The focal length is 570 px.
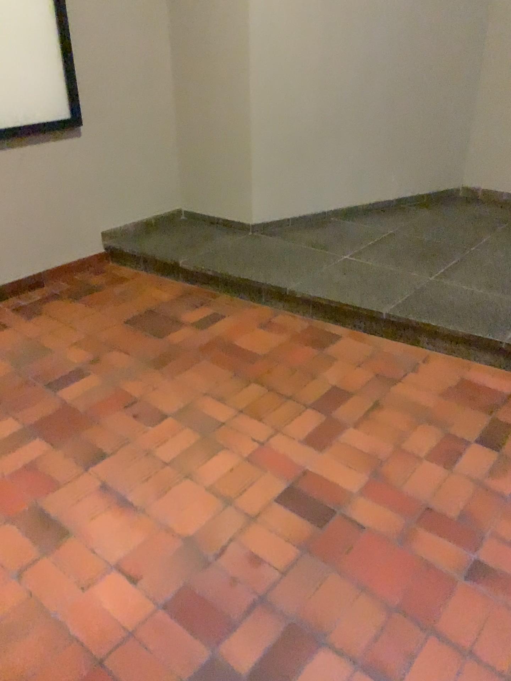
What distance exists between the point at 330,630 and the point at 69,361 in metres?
1.73

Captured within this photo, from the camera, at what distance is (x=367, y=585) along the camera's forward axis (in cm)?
161

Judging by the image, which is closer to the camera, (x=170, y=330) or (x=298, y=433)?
(x=298, y=433)

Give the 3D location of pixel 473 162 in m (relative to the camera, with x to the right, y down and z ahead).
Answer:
(1.71, -1.33, 4.40)

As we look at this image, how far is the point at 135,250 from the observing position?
3695 mm

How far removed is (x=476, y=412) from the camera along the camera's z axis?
2316mm

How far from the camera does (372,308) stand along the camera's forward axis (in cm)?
284

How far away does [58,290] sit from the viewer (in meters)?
3.36

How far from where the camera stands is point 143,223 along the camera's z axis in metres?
3.91

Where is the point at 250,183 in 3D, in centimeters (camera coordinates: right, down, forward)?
(-3, -99, 372)

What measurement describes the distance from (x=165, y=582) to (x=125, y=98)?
293cm

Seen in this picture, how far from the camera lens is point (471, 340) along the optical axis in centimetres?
264

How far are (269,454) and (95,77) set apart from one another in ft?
8.17

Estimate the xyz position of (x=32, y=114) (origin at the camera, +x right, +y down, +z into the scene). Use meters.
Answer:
(-1.21, -1.19, 3.08)

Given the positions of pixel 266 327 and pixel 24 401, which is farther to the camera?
pixel 266 327

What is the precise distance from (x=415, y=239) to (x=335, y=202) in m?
0.71

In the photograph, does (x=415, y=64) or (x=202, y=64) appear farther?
(x=415, y=64)

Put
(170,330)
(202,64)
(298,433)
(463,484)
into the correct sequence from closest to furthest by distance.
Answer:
(463,484)
(298,433)
(170,330)
(202,64)

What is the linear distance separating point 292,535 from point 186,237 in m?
2.43

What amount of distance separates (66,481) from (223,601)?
2.44 ft

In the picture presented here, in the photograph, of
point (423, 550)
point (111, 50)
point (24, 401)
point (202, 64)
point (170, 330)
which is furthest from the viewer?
point (202, 64)

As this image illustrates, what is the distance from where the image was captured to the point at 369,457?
6.83ft

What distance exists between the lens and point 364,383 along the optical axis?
8.22 feet
